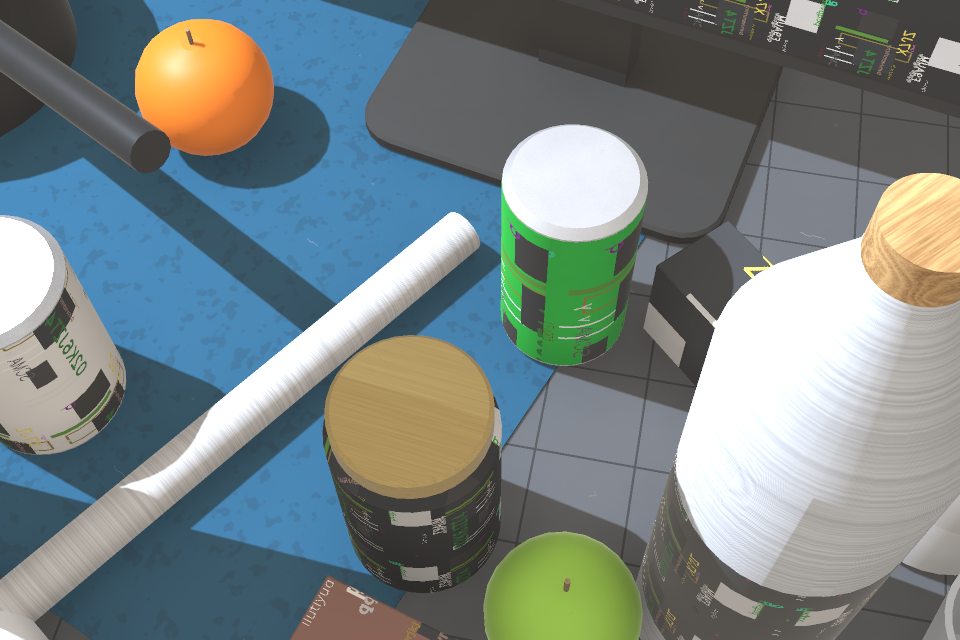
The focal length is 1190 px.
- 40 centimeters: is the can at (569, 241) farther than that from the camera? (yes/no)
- Yes
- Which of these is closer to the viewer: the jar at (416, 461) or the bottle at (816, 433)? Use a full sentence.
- Measured from the camera, the closer of the jar at (416, 461) and the bottle at (816, 433) is the bottle.
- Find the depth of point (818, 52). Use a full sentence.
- The depth at point (818, 52) is 61.5 centimeters.
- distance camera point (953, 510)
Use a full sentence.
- The camera sees point (953, 510) at a depth of 50.5 centimeters.
